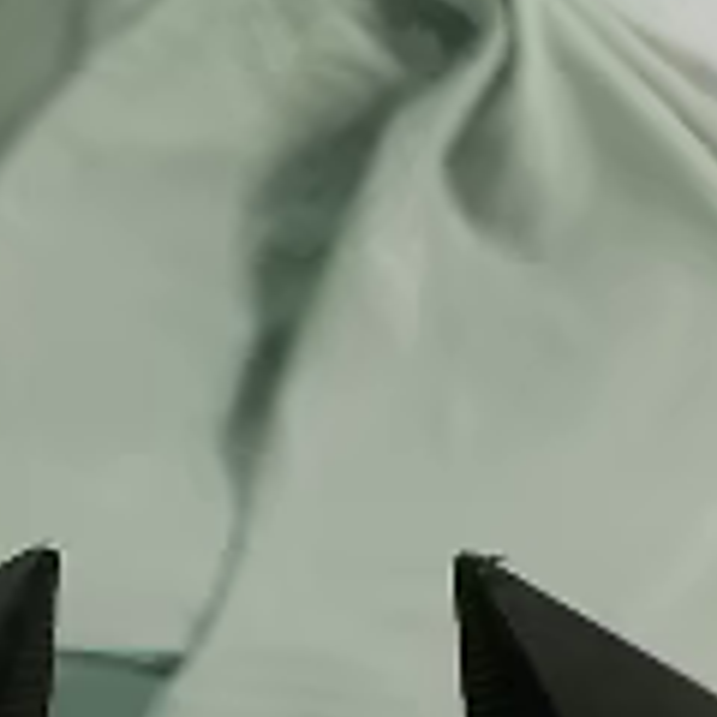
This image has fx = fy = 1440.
Q1. How far from the camera would you say pixel (277, 570) is? Give it in mm. No need to be exact.
A1. 308 millimetres.

Q2. Has pixel (307, 146) got more than 640 millimetres of space between it and the camera? Yes or no?
A2. No.

Q3. the depth at pixel (68, 26)? Give it in mm. No need to be exact.
A3. 276 millimetres.

Q4. From where this photo was taken, how far away is pixel (498, 32)? Give it in mm. No need to be exact.
A4. 329 millimetres.

Q5. Is pixel (122, 253) farther from the camera than pixel (654, 26), or is it the other way around?
A5. Pixel (654, 26).

Q6. How far back from the lens is pixel (194, 391)? Give it in mm. No need to be exact.
A6. 296 millimetres.

